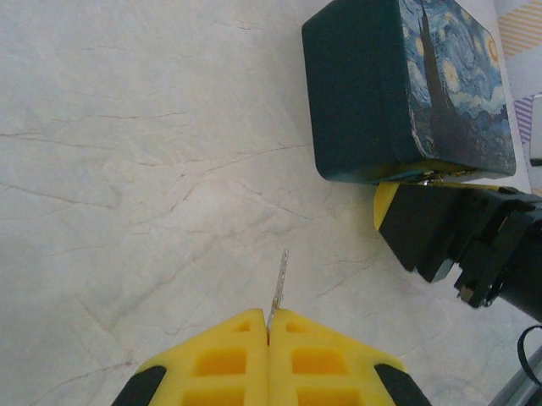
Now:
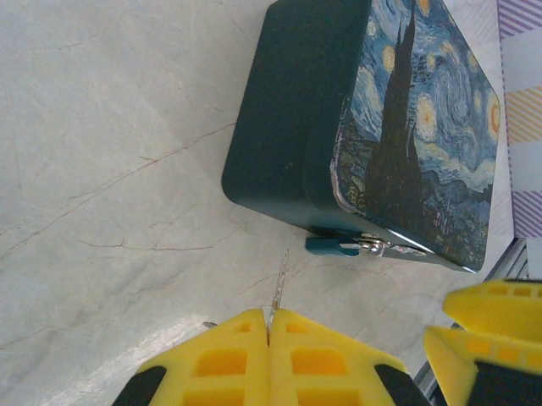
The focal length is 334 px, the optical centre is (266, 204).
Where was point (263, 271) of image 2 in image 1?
[344, 253]
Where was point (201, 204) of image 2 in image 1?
[308, 186]
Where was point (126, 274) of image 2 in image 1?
[260, 215]
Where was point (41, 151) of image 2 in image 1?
[228, 121]
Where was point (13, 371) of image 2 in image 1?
[192, 253]
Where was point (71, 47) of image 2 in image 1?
[251, 70]
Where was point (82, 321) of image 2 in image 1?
[232, 237]
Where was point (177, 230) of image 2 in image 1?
[292, 198]
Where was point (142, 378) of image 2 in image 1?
on the gripper
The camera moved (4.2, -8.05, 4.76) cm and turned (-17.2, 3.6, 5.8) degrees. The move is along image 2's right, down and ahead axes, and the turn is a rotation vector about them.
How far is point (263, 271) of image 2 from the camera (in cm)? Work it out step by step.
Same point in image 1: (344, 253)
Lens distortion: small
Corrected for the turn = (344, 253) rotated by (17.2, -3.6, -5.8) degrees = (322, 145)
Parallax in y = 145 − 271 = -126 px
Pixels from centre = 145 − 204 = -59 px
Depth = (focal length × move down − pixels from centre × move ahead) / parallax = (334 × (-8.05) − (-59) × 4.76) / (-126) = (-2688.7 − (-280.84)) / (-126) = -2407.86 / (-126) = 19.1 cm
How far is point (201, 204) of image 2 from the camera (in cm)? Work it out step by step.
Same point in image 1: (308, 186)
Lens distortion: small
Corrected for the turn = (308, 186) rotated by (17.2, -3.6, -5.8) degrees = (281, 78)
Parallax in y = 78 − 204 = -126 px
Pixels from centre = 78 − 204 = -126 px
Depth = (focal length × move down − pixels from centre × move ahead) / parallax = (334 × (-8.05) − (-126) × 4.76) / (-126) = (-2688.7 − (-599.76)) / (-126) = -2088.94 / (-126) = 16.6 cm
